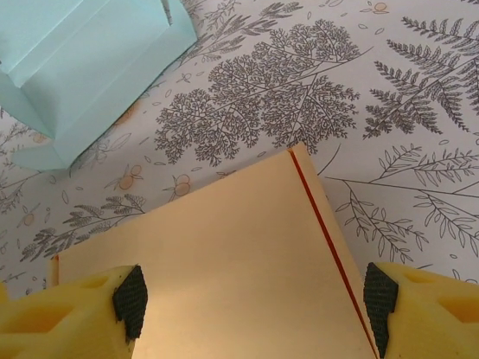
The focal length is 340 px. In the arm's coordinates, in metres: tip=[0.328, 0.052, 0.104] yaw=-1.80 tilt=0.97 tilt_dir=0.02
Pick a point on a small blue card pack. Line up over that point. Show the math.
Small blue card pack: pixel (74, 34)
Spot straight below the gripper: (296, 294)
Offset right in the picture ≈ -0.221 m
Offset up in the picture ≈ 0.262 m
Picture right, in the arm's axes = (cos(yaw), sin(yaw)) = (cos(-1.80), sin(-1.80)) = (-0.227, -0.974)
Picture up, in the arm's axes = (-sin(yaw), cos(yaw)) = (0.974, -0.227)
Move = offset right × picture right + offset up × picture up = -0.221 × (-0.227, -0.974) + 0.262 × (0.974, -0.227) = (0.305, 0.156) m
New position = tip + move = (0.328, 0.052) + (0.305, 0.156) = (0.633, 0.208) m
Length of the move = √(0.305² + 0.156²) = 0.343 m
Lined up before moving (within 0.02 m)? 0.343 ≥ 0.02, so no
